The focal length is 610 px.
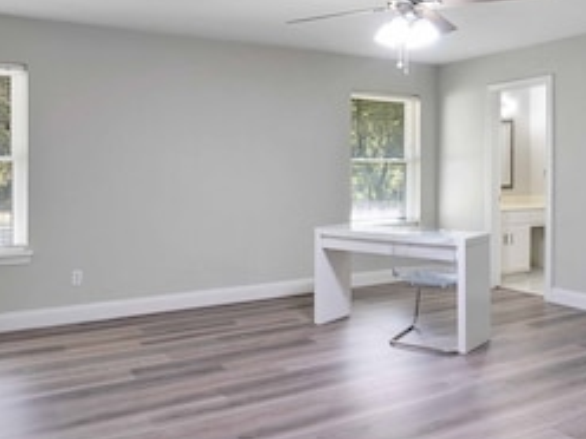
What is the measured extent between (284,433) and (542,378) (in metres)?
1.68

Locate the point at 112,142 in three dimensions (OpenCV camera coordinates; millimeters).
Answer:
(-1497, -658, 5157)

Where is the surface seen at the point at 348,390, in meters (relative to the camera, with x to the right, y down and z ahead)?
(0.32, 0.96, 3.53)

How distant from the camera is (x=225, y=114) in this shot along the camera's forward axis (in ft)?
18.5

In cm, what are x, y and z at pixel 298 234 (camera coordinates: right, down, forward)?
(7, 13, 613)

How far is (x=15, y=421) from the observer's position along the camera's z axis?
3.18m

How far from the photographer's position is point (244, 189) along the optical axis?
5805 millimetres

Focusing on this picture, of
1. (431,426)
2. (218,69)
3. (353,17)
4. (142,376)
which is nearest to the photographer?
(431,426)

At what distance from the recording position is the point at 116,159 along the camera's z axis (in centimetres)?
519

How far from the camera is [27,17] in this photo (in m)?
4.74

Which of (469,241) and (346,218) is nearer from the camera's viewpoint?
(469,241)

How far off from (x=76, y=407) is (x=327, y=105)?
12.8 ft

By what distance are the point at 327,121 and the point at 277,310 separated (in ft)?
6.59

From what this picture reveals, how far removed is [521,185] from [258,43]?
3.96m

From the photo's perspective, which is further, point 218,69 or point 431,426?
point 218,69

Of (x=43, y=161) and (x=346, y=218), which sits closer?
(x=43, y=161)

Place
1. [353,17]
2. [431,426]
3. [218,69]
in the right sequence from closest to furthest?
[431,426] < [353,17] < [218,69]

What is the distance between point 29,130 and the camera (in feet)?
15.8

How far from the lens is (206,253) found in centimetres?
566

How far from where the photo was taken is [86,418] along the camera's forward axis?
3197 mm

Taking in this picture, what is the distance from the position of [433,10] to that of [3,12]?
325 cm

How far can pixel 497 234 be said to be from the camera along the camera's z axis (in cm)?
662

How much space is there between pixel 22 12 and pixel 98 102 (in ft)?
2.82
